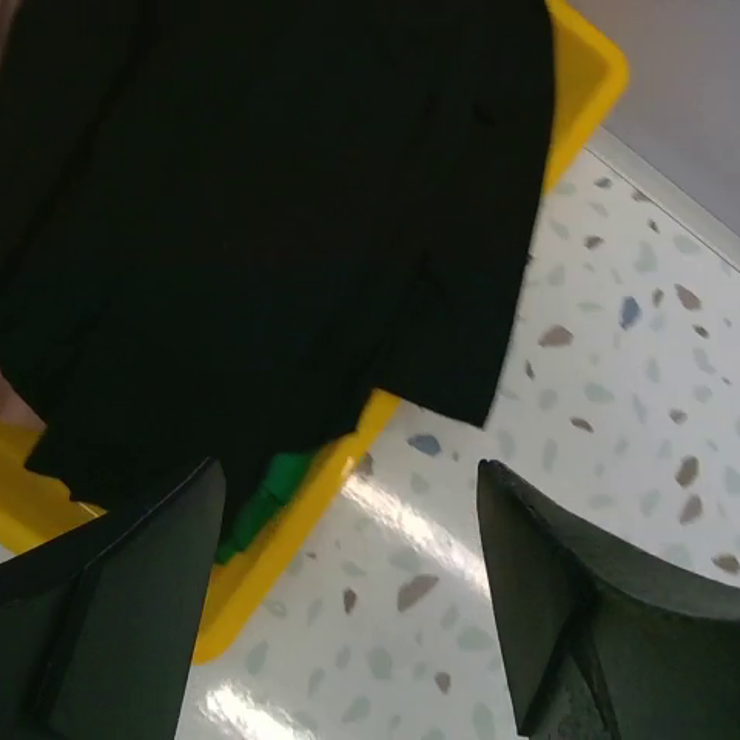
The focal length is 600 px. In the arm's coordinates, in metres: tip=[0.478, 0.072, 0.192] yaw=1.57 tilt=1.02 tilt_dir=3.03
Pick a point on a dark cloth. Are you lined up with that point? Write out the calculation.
Dark cloth: at (233, 216)
Where the gripper would land, going straight down: (312, 474)
Gap right in the image: about -0.036 m
Gap up in the image: about 0.102 m
Image right, in the arm's axes = (cos(yaw), sin(yaw)) = (cos(1.57), sin(1.57)) = (0.001, 1.000)
Image up, in the arm's axes = (-sin(yaw), cos(yaw)) = (-1.000, 0.001)
Move = gap right * image right + gap up * image up = -0.036 * (0.001, 1.000) + 0.102 * (-1.000, 0.001) = (-0.102, -0.036) m
New position = tip + move = (0.478, 0.072) + (-0.102, -0.036) = (0.376, 0.036) m
Distance to move = sqrt((-0.102)^2 + (-0.036)^2) = 0.108 m
Lined up (within 0.02 m)? 0.108 >= 0.02, so no
